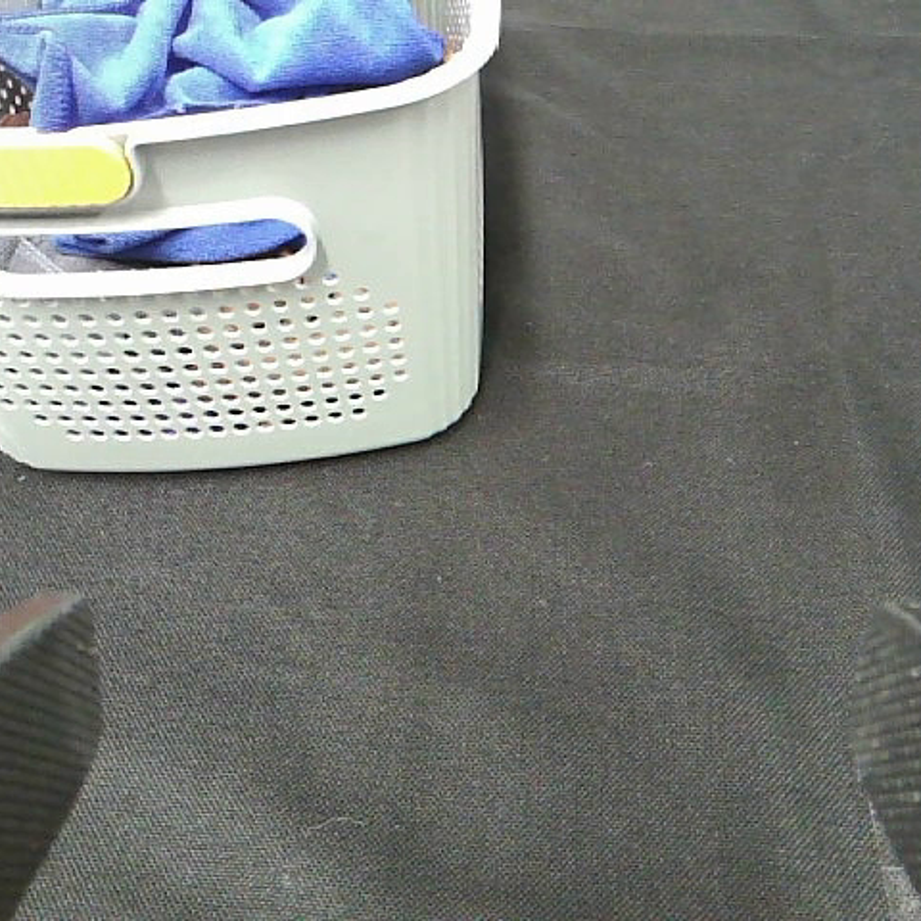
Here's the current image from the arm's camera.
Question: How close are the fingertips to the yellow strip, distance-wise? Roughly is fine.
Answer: ~249 millimeters

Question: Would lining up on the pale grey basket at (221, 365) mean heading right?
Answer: no

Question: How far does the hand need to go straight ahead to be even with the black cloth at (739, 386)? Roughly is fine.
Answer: ~343 millimeters

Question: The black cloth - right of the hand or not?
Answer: yes

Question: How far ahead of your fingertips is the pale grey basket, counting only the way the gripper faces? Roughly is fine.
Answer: ~269 millimeters

